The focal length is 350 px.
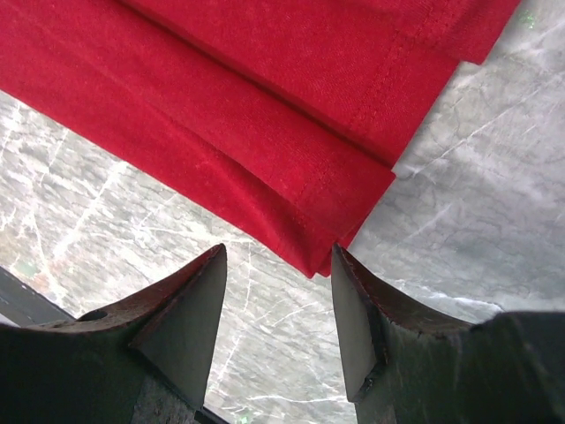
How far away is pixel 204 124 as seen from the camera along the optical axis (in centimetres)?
16.3

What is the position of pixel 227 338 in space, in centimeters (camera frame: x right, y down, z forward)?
(-5.0, 10.4, 28.1)

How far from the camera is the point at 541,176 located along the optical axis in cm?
13.0

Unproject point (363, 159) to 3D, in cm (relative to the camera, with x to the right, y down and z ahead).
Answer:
(3.1, -2.1, 14.7)

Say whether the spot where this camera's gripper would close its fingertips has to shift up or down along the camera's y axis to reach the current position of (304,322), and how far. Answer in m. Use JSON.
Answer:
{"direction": "down", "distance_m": 0.057}

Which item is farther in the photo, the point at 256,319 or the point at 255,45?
the point at 256,319

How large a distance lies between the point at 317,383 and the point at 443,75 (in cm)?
23.4

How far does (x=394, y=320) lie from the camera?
71 mm

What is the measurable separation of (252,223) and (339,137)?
0.233 feet

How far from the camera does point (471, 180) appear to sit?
0.141 m

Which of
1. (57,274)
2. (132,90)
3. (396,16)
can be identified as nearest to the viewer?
(396,16)

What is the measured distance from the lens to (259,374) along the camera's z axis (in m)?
0.292

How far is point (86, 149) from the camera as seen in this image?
0.223 meters

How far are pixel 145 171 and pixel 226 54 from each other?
0.310 ft

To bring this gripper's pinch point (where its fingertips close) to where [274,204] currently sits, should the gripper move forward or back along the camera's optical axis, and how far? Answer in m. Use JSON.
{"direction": "forward", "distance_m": 0.029}

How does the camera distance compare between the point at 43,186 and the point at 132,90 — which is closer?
the point at 132,90

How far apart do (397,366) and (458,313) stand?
0.479 ft

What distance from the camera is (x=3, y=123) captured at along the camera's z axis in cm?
24.2

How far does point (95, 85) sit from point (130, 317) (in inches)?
6.46

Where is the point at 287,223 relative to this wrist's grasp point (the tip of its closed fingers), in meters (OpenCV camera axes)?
(0.004, -0.011, 0.030)

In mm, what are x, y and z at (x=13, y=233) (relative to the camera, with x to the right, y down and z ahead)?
(-266, 23, 331)

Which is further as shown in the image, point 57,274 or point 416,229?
point 57,274

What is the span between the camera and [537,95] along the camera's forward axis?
118 mm

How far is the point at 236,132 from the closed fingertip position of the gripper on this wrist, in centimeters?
5.8

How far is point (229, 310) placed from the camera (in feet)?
0.845

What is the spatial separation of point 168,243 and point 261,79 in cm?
14.2

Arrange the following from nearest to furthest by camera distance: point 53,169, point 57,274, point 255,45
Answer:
point 255,45 < point 53,169 < point 57,274
